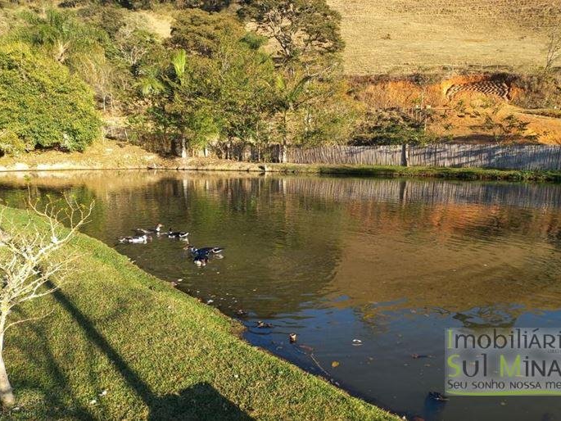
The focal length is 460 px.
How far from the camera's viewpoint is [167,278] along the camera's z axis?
13591 millimetres

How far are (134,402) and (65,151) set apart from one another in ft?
161

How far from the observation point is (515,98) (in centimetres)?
5971

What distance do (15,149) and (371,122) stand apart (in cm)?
4150

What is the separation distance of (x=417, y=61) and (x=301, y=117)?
29185 millimetres

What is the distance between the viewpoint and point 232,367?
7.62 metres

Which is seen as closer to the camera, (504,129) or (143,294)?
(143,294)

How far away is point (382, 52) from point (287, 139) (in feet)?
117

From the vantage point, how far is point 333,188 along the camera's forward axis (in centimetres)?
3381

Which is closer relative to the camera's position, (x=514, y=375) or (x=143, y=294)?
(x=514, y=375)

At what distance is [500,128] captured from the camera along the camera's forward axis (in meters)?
48.8

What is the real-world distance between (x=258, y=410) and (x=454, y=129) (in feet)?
172

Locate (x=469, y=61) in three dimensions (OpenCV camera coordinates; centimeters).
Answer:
(2744, -2158, 6742)

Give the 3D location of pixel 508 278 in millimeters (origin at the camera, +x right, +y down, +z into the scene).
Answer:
(6976, 2065, 14224)

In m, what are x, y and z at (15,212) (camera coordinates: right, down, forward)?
(-11.42, 0.09, 19.50)

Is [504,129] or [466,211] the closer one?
[466,211]

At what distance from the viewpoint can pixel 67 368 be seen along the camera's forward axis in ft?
23.8

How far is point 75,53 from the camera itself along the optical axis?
5869cm

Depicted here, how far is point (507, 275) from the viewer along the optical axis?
14460 mm

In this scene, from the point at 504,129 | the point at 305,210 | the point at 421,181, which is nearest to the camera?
the point at 305,210

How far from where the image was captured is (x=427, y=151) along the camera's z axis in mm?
44948

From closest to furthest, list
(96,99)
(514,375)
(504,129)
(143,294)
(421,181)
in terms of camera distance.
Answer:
(514,375) < (143,294) < (421,181) < (504,129) < (96,99)

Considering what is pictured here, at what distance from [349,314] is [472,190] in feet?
84.3
